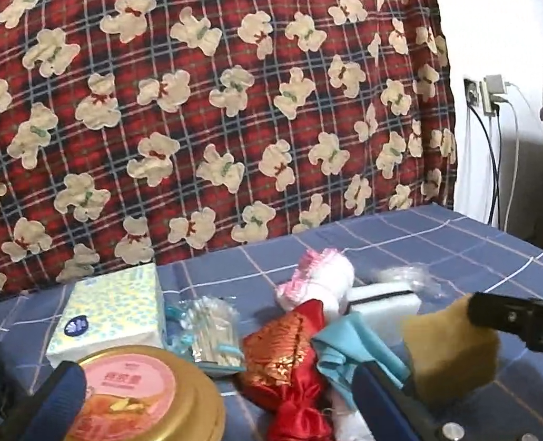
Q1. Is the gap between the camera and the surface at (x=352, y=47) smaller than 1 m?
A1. yep

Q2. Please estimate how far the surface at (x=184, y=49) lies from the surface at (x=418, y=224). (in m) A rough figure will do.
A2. 0.47 m

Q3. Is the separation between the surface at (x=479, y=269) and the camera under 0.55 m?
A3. yep

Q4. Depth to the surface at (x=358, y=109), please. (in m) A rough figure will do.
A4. 0.53 m

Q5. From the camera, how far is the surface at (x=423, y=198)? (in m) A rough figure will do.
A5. 0.65 m

